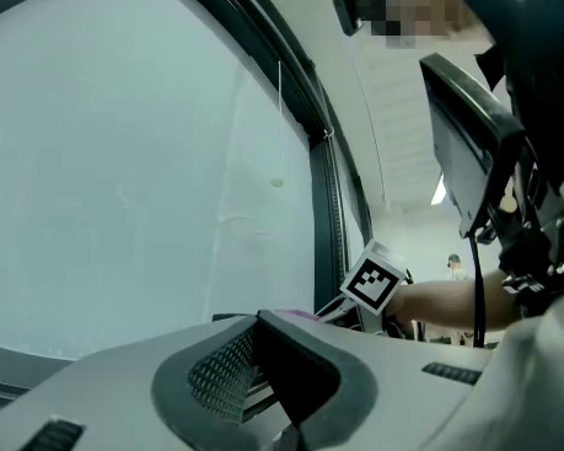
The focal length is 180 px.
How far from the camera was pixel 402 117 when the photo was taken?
155.2 centimetres

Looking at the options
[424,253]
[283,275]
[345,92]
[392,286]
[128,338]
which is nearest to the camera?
[128,338]

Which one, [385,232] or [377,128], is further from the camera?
[385,232]

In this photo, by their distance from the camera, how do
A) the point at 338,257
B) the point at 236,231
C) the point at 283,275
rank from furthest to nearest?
the point at 338,257 → the point at 283,275 → the point at 236,231

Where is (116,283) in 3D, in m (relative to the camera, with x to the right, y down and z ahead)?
(-0.150, 0.054, 0.125)

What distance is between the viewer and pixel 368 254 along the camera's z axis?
24.2 cm

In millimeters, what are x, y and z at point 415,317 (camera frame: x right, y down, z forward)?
(199, 132, 231)

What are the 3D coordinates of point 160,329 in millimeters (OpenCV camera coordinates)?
(-123, 110, 151)

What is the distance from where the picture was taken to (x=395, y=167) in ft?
7.225

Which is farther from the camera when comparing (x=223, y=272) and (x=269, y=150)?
(x=269, y=150)

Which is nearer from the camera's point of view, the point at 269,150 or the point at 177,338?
the point at 177,338

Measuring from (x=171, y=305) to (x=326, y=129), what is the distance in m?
0.751

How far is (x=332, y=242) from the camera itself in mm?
558

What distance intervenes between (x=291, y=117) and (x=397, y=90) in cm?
145.0

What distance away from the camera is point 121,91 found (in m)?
0.139

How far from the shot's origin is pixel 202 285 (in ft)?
0.693

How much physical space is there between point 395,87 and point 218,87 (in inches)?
68.98

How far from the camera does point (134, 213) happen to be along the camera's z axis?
0.153 m

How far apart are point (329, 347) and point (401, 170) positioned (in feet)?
9.125

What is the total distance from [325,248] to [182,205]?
0.444 m

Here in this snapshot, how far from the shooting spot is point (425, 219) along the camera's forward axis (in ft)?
9.211

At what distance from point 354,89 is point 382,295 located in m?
1.541

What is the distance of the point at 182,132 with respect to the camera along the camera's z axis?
0.713 ft
